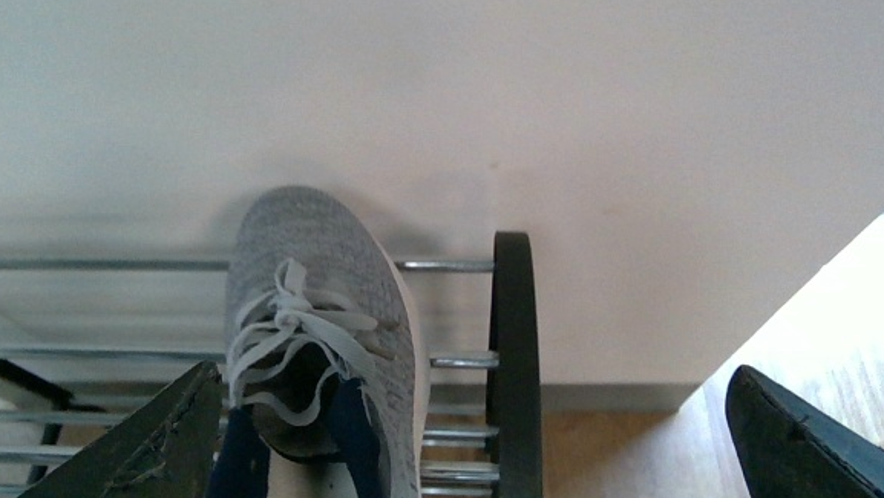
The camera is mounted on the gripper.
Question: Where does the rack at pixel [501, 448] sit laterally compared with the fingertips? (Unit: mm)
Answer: right 23 mm

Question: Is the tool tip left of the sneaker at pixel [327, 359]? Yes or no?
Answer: no

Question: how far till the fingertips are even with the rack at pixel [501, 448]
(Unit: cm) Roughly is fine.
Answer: 10 cm

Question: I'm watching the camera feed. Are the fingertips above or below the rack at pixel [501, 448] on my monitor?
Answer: above

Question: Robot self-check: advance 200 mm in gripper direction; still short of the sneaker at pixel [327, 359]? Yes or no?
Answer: no

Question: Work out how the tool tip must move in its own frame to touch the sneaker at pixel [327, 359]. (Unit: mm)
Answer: left 46 mm; down 86 mm; forward 105 mm

